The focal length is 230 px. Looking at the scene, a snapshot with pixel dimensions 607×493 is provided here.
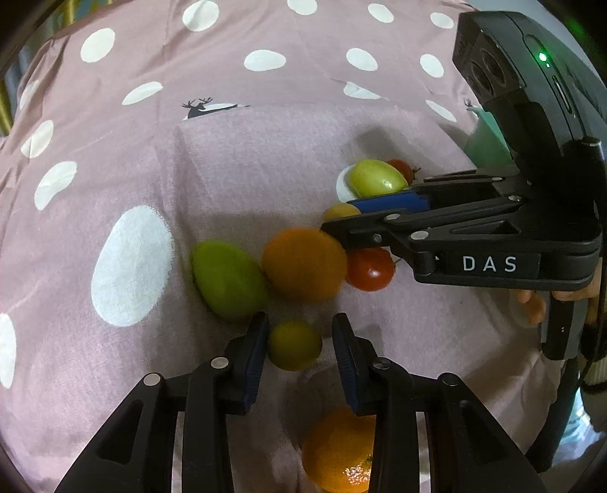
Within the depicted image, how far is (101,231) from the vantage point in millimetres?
118

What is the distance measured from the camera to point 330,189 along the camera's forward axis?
0.172 m

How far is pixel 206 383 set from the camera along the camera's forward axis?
0.064 m

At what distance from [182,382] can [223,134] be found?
17.0 centimetres

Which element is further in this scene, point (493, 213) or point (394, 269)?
point (394, 269)

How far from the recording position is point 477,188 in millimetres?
103

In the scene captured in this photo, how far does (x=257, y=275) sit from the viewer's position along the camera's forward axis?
11.0 centimetres

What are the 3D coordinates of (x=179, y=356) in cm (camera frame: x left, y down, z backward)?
(5.3, 4.3, -8.6)

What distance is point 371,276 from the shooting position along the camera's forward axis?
0.416 feet

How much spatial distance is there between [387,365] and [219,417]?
60 millimetres

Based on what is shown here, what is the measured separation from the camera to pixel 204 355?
0.298 feet

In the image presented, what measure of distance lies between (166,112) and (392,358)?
0.324 metres

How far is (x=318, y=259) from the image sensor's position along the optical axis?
10.4 centimetres

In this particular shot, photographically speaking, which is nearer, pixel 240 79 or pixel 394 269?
pixel 394 269

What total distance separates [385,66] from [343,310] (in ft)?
1.624

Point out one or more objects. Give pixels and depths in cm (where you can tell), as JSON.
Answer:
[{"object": "green oval fruit", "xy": [228, 281], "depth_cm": 10.3}, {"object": "mint-green container", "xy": [486, 140]}, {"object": "red tomato", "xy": [370, 269], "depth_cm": 12.7}, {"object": "small yellow-green fruit", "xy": [295, 345], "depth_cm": 10.1}, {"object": "pink spotted cloth", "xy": [266, 159], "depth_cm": 16.7}]

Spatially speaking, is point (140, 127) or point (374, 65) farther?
point (374, 65)

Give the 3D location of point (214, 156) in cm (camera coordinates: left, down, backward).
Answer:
(6.4, -7.6, -15.4)
